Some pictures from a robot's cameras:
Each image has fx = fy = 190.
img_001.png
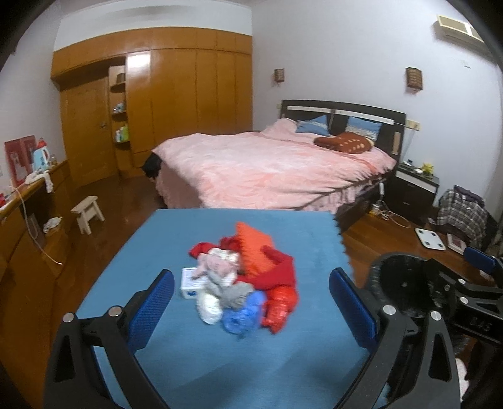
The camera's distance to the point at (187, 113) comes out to 2699 mm.
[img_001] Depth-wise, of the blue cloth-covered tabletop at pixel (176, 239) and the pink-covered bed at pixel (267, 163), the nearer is the blue cloth-covered tabletop.
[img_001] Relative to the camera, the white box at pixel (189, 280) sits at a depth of 328 mm.
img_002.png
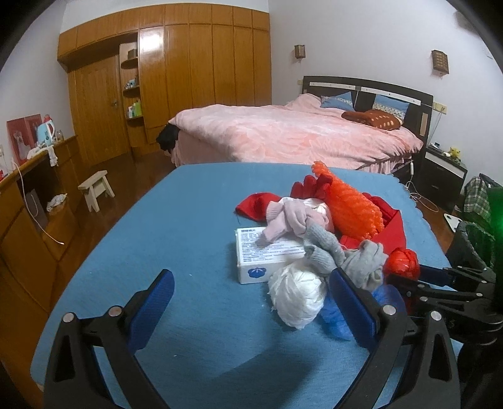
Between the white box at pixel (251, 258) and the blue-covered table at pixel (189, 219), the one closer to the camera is the white box.
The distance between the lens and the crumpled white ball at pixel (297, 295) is 142 mm.
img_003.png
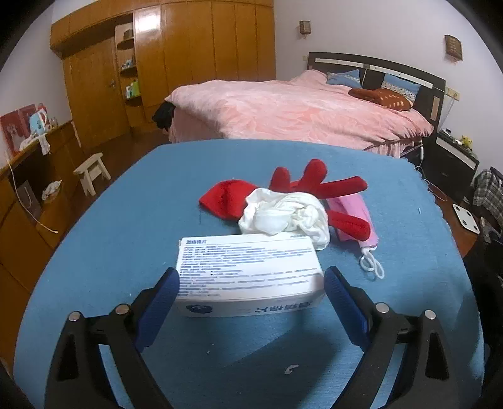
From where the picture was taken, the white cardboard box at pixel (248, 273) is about 123 mm away.
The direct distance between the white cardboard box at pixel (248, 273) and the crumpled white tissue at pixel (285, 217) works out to 51 mm.
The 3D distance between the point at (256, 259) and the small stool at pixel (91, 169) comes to 1758 mm.
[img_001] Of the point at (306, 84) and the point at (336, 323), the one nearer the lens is the point at (336, 323).
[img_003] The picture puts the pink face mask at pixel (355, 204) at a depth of 184 mm.
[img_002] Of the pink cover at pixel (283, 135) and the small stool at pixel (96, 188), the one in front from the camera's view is the pink cover.
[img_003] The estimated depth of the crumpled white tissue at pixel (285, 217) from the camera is 143 mm.
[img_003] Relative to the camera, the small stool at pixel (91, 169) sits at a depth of 1179 mm.
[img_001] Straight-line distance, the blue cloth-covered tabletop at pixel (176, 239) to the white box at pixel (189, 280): 184 mm.
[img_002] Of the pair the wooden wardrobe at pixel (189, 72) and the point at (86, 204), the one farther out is the wooden wardrobe at pixel (189, 72).
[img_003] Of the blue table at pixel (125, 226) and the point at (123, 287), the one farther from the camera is the blue table at pixel (125, 226).
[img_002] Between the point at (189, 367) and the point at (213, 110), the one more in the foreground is the point at (189, 367).
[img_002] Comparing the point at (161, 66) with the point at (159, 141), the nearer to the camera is the point at (159, 141).
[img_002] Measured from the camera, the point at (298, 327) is 142 mm away.
